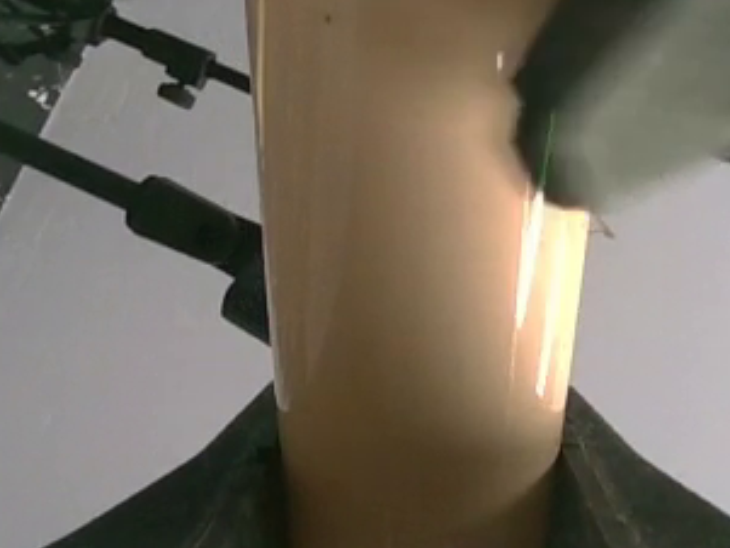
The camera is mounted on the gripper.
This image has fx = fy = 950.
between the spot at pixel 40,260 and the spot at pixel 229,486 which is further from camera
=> the spot at pixel 40,260
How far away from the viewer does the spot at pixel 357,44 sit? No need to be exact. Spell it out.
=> eight centimetres
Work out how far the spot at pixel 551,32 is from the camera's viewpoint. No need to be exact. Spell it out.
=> seven centimetres
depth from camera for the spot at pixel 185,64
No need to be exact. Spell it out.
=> fifty-five centimetres
